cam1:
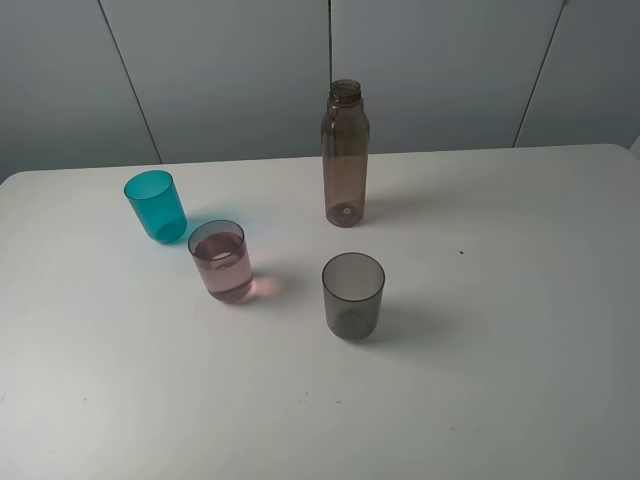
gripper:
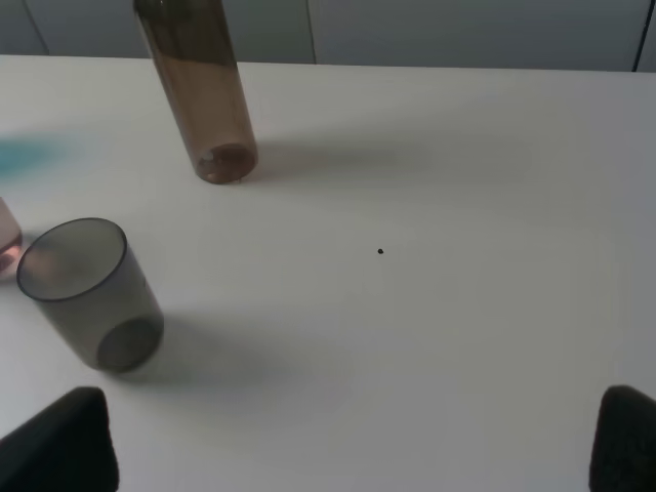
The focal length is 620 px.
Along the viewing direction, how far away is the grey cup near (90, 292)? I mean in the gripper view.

350 millimeters

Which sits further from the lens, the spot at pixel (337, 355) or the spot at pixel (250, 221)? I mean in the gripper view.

The spot at pixel (250, 221)

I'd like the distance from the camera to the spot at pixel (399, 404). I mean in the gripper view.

379 millimeters

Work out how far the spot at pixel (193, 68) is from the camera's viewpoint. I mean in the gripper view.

463 millimeters

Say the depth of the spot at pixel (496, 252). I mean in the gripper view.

465 millimeters

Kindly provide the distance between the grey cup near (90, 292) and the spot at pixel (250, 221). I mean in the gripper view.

181 millimeters

